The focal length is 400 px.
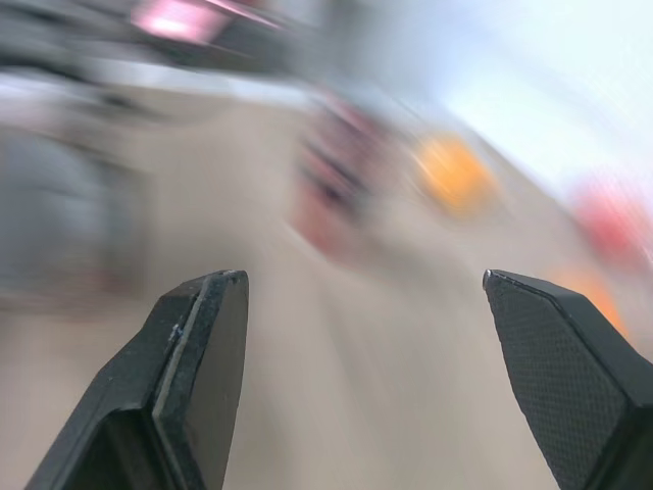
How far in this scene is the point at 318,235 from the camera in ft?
1.26

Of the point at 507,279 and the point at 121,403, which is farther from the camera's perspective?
the point at 507,279

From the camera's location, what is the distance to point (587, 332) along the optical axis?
0.07 m

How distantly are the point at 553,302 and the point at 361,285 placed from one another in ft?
0.91

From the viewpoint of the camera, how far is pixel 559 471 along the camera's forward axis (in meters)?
0.07

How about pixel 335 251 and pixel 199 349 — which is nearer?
pixel 199 349

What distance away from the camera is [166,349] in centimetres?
6.2

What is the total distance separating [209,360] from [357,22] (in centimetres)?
95.3

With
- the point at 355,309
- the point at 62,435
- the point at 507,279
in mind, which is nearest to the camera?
the point at 62,435

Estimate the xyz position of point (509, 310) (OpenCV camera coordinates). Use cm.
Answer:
(4.2, 1.5, 9.1)

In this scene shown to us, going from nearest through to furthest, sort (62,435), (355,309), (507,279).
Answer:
1. (62,435)
2. (507,279)
3. (355,309)

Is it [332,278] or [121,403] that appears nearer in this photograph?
[121,403]

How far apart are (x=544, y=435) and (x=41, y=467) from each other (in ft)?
0.27

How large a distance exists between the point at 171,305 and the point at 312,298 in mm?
256

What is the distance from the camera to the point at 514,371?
0.09 meters

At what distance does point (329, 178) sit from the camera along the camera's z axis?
0.35 metres

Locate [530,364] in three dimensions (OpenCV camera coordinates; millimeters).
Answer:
(42, 24, 81)

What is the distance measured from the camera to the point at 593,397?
0.06 meters

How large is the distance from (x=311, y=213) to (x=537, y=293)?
11.86 inches

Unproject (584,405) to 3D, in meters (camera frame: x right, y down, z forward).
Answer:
(0.042, 0.026, 0.064)

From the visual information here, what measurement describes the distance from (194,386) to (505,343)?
7.1 cm

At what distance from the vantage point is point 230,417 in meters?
0.08

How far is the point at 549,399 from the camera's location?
0.242 feet
